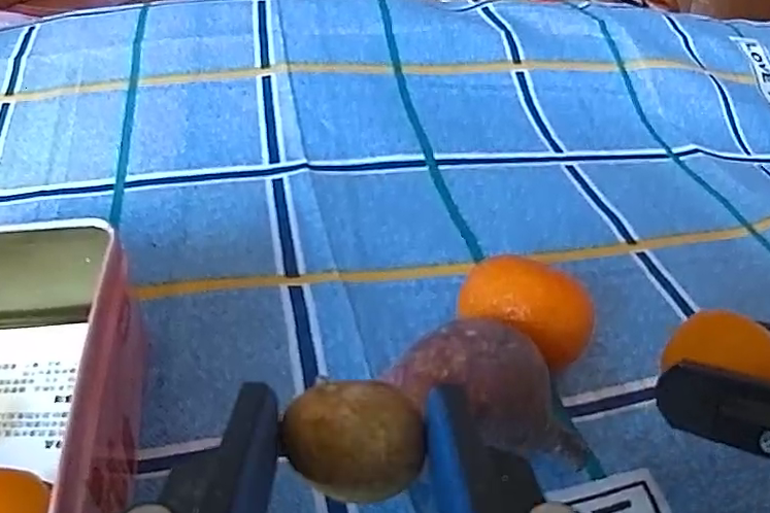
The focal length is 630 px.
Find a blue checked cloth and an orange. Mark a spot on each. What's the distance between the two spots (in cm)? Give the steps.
Blue checked cloth: at (303, 168), depth ≈ 30.1 cm
Orange: at (543, 303), depth ≈ 18.8 cm
Gap across the image ≈ 9.9 cm
Depth gap = 30.1 − 18.8 = 11.3 cm
Straight-line distance = √(gap across the image² + depth gap²) = √(9.9² + 11.3²) = 15.0 cm
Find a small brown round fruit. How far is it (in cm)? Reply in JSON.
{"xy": [355, 438], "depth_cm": 11.1}
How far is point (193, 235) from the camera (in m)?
0.27
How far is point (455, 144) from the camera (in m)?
0.33
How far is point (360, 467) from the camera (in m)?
0.11
